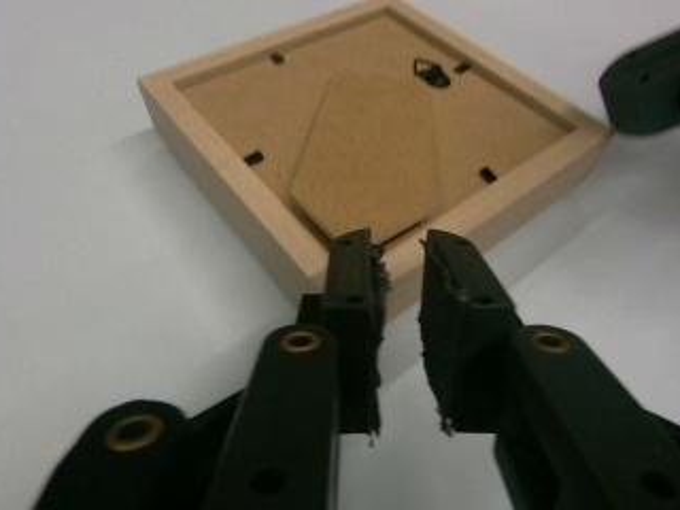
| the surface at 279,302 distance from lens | 147 mm |
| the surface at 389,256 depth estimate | 108 mm |
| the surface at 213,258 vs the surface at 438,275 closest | the surface at 438,275 |
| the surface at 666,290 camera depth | 154 mm |
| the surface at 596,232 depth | 168 mm |
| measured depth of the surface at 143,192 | 173 mm |
